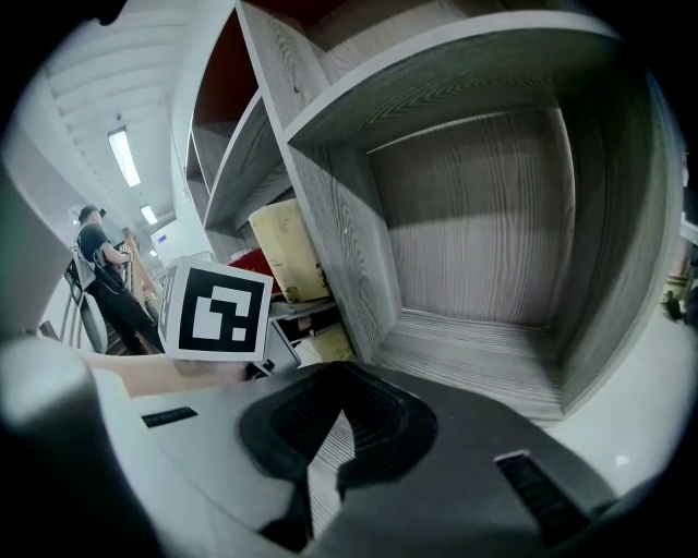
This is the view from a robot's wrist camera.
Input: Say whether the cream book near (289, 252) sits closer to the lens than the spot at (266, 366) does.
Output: No.
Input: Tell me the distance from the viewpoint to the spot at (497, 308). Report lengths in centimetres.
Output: ~19.0 centimetres.
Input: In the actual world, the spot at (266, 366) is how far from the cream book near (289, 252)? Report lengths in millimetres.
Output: ~107 millimetres.
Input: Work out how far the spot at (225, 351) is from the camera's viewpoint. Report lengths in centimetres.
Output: ~8.9 centimetres.
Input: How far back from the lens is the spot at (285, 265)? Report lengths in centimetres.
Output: ~16.3 centimetres.
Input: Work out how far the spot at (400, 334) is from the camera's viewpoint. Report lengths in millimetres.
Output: ~245 millimetres.
